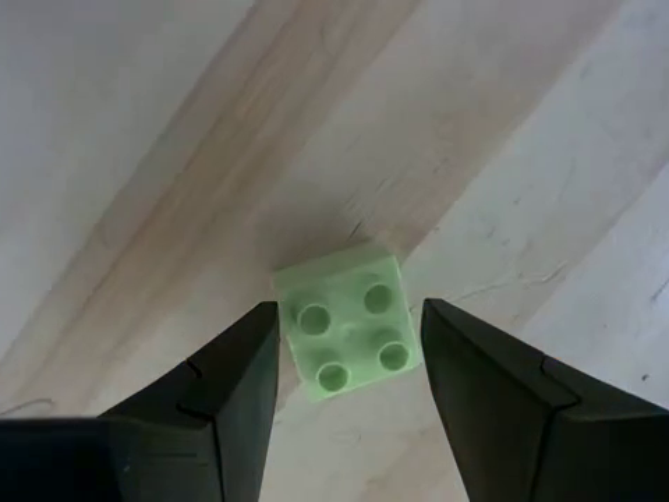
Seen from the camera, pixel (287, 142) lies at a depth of 12 centimeters.
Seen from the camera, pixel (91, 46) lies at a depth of 11 centimeters.
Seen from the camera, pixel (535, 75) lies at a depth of 13 centimeters.
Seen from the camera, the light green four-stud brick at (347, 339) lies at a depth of 11 centimeters.
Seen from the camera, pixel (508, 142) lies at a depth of 13 centimeters.
